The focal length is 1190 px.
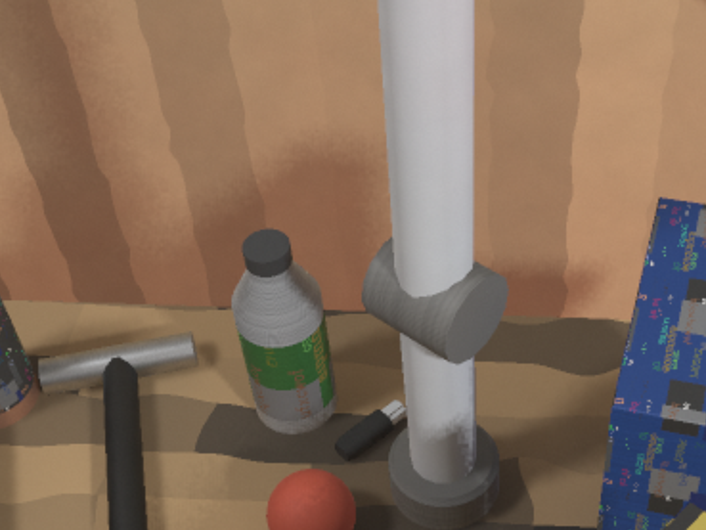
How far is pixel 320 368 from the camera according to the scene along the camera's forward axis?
801 millimetres

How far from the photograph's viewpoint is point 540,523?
0.765 meters

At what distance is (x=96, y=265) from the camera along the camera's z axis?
137.5 cm

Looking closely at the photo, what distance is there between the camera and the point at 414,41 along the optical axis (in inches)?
20.51

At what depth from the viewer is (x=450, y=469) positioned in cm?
74.2

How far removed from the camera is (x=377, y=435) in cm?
81.4
